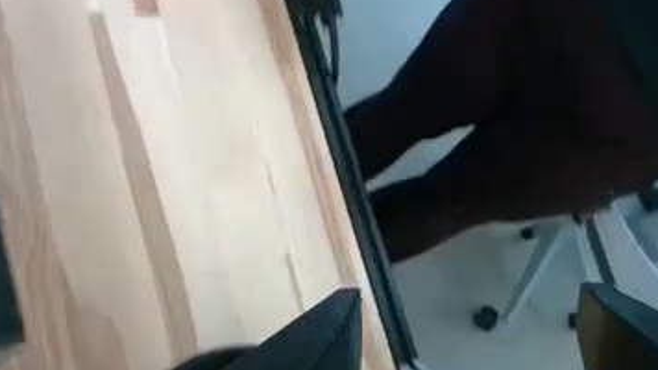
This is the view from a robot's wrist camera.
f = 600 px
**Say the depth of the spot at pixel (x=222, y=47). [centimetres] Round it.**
The spot at pixel (x=222, y=47) lies at roughly 45 centimetres from the camera.

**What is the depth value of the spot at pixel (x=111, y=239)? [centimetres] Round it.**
In this image, the depth of the spot at pixel (x=111, y=239) is roughly 37 centimetres.

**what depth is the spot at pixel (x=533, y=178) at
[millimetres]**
In this image, the depth of the spot at pixel (x=533, y=178) is roughly 838 millimetres.

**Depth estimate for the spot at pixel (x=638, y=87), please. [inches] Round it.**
From the viewpoint of this photo, the spot at pixel (x=638, y=87) is 25 inches away.

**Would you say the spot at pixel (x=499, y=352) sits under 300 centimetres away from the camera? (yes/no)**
Yes.

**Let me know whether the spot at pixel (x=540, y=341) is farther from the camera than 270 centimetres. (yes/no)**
No.

